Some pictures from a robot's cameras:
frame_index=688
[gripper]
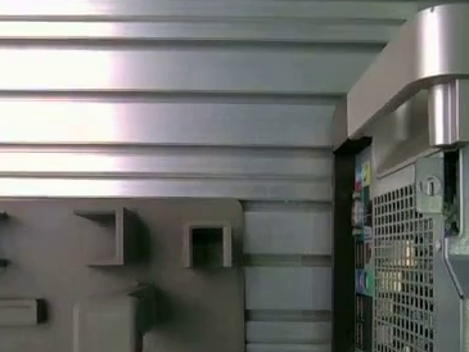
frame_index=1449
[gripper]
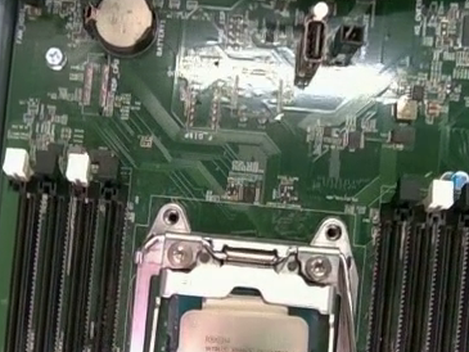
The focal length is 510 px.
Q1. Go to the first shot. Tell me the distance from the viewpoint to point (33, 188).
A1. 0.369 meters

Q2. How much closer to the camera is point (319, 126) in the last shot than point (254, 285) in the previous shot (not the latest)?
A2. 0.180 meters

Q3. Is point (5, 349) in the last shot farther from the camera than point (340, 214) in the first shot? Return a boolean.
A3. false

